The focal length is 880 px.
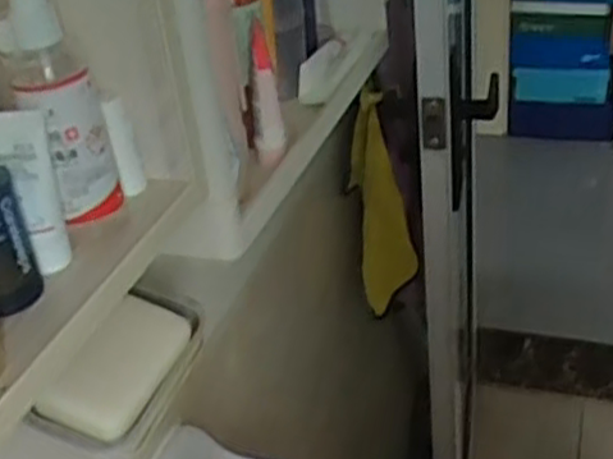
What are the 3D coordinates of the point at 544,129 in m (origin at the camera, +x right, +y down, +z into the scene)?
(0.652, -0.273, 2.405)

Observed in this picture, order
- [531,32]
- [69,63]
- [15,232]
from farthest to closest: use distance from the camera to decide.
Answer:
[531,32] → [69,63] → [15,232]

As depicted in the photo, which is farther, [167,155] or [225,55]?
[225,55]

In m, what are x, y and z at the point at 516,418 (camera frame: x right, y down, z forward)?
(0.391, 0.352, 1.638)

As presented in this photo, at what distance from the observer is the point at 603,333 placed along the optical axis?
2.37m

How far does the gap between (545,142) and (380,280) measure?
1353mm

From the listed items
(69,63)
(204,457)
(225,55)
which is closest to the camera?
(69,63)

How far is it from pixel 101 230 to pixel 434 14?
1.733 ft

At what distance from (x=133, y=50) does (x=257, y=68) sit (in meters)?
0.18

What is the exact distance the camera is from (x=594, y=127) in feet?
7.49

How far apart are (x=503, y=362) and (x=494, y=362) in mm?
18

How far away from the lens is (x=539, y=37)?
2199 millimetres

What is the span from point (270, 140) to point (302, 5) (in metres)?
0.17

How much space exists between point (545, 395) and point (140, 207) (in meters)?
1.33

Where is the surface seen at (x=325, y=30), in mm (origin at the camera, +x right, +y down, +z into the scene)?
(19, -198, 874)

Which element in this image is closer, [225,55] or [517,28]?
[225,55]

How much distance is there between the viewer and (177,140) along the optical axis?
0.50 metres

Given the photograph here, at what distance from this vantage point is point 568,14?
2063 mm

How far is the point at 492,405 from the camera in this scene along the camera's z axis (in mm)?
1645

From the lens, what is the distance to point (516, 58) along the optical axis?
2.34 metres

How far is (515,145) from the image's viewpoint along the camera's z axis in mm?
2385

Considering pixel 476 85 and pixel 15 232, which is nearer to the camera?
pixel 15 232

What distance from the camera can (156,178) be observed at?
20.11 inches
